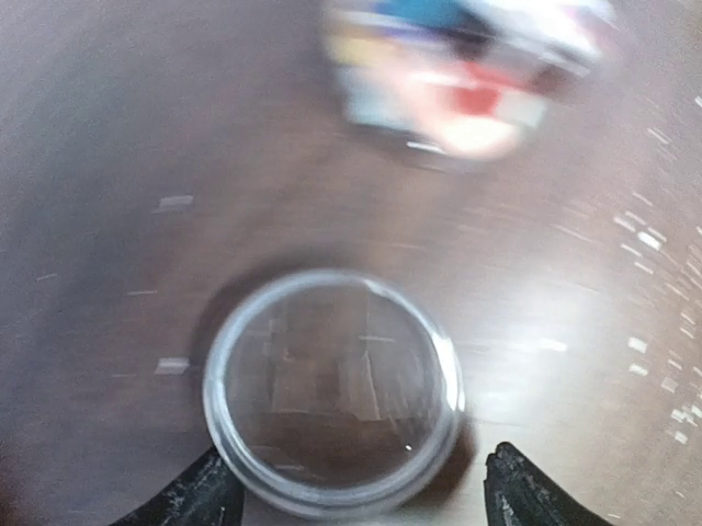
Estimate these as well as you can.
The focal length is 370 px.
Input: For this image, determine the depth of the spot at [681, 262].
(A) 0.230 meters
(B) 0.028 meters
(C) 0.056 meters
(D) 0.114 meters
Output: (D) 0.114 meters
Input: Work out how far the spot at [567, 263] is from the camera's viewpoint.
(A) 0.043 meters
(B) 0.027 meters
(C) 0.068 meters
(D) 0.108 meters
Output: (D) 0.108 meters
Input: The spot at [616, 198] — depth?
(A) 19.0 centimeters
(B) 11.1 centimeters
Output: (B) 11.1 centimeters
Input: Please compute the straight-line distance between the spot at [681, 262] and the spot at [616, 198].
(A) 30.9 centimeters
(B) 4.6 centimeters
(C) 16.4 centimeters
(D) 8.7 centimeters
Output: (B) 4.6 centimeters
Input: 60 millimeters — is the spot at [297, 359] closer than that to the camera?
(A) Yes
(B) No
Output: (B) No
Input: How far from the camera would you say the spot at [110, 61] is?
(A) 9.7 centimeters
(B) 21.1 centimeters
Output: (A) 9.7 centimeters
